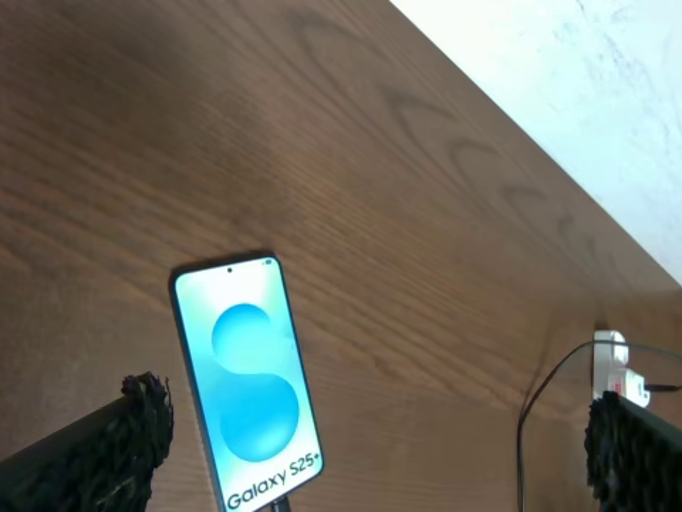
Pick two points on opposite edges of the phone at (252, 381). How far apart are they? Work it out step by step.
Real span ≈ 7.3 cm
Endpoints: (193, 394), (303, 370)
Span in the image = √((303 − 193)² + (394 − 370)²) = 113 px
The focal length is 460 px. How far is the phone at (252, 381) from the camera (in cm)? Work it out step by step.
Distance = focal length × real span ÷ span in the image = 460 × 7.3 ÷ 113 = 29.7 cm
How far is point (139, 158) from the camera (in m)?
0.277
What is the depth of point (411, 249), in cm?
42.8
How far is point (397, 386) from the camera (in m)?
0.393
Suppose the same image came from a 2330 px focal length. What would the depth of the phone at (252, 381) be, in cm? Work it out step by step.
Distance = focal length × real span ÷ span in the image = 2330 × 7.3 ÷ 113 = 150.5 cm
